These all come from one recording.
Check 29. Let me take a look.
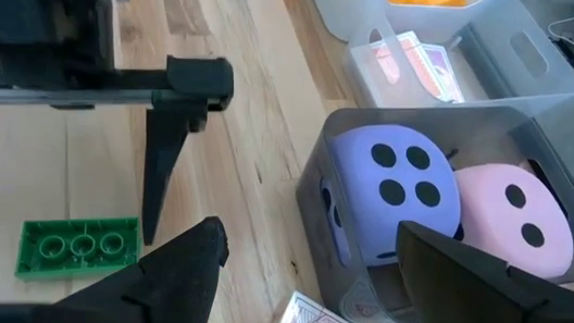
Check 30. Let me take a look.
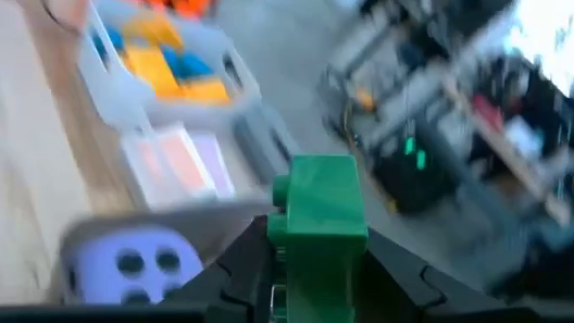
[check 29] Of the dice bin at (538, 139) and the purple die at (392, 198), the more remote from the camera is the dice bin.
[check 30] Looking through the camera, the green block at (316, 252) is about 0.08 m away.
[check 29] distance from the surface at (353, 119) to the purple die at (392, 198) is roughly 0.06 m
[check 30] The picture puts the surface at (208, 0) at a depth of 0.49 m.
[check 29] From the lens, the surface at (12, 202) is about 0.22 m away.
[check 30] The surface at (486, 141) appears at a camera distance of 2.90 m.
